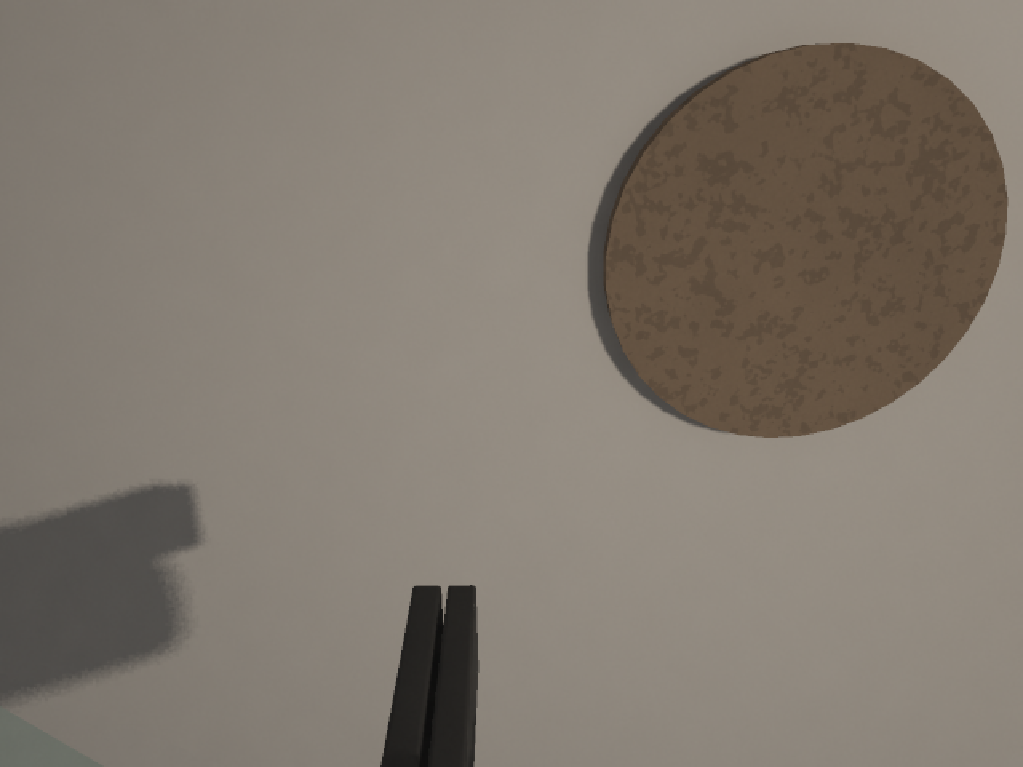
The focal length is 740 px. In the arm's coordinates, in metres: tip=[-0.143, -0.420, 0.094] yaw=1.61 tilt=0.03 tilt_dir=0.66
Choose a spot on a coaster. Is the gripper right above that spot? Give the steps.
Coaster: at (804, 238)
Going straight down, the gripper lands at: (462, 422)
Offset right in the picture ≈ 0.076 m
Offset up in the picture ≈ 0.045 m
Picture right, in the arm's axes = (cos(yaw), sin(yaw)) = (cos(1.61), sin(1.61)) = (-0.039, 0.999)
Picture up, in the arm's axes = (-sin(yaw), cos(yaw)) = (-0.999, -0.039)
Move = offset right × picture right + offset up × picture up = 0.076 × (-0.039, 0.999) + 0.045 × (-0.999, -0.039) = (-0.048, 0.074) m
Target = tip + move = (-0.143, -0.420) + (-0.048, 0.074) = (-0.191, -0.346) m
Length of the move = √((-0.048)² + 0.074²) = 0.088 m
Lined up (within 0.02 m)? 0.088 ≥ 0.02, so no
